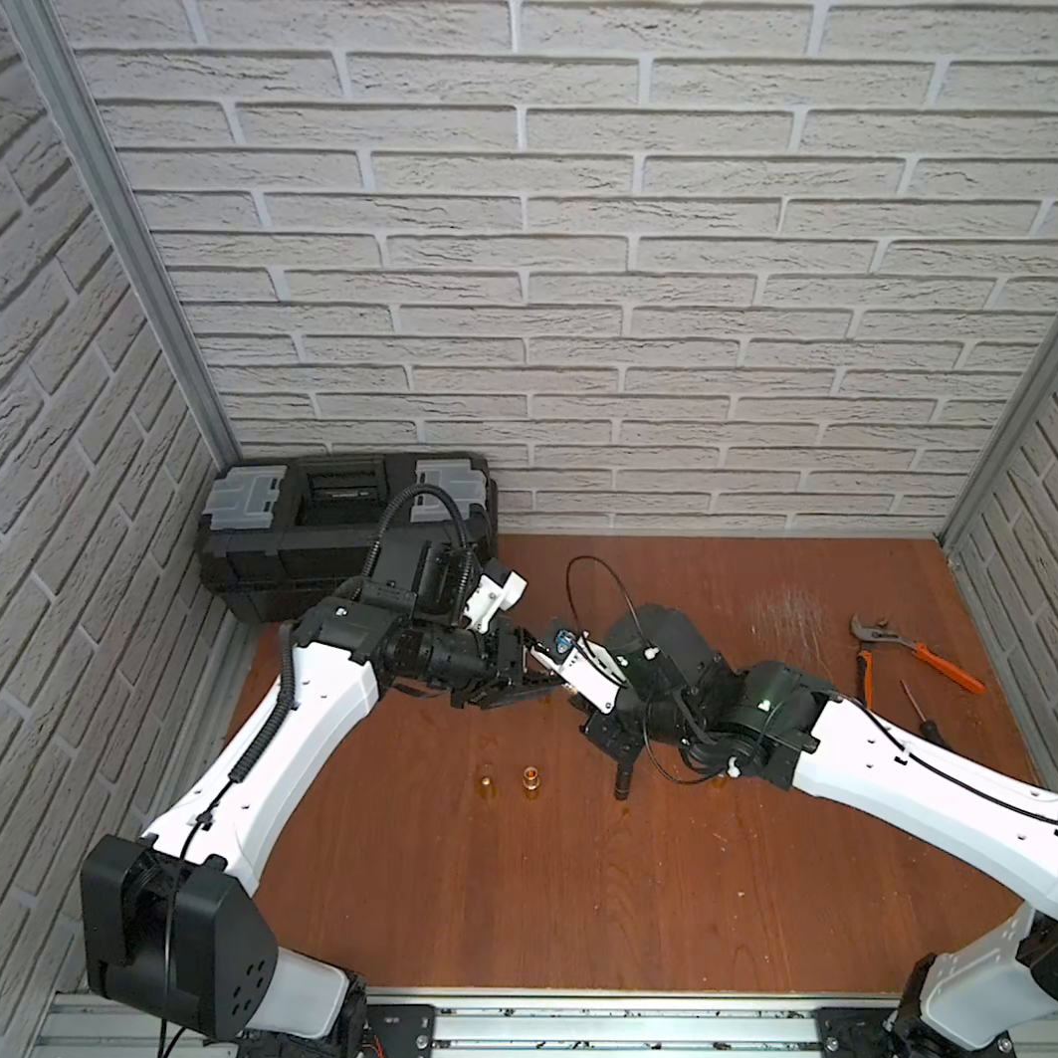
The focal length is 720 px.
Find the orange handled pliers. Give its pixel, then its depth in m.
(864, 636), 1.089 m
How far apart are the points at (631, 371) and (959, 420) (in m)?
0.512
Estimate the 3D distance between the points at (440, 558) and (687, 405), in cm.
58.2
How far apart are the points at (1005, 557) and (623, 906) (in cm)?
80.5
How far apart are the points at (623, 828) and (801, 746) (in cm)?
46.6
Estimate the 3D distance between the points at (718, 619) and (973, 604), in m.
0.457
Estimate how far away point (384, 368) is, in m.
1.035
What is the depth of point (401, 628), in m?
0.587
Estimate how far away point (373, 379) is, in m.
1.050
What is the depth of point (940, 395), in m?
1.066
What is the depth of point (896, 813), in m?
0.480
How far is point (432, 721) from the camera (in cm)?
100.1
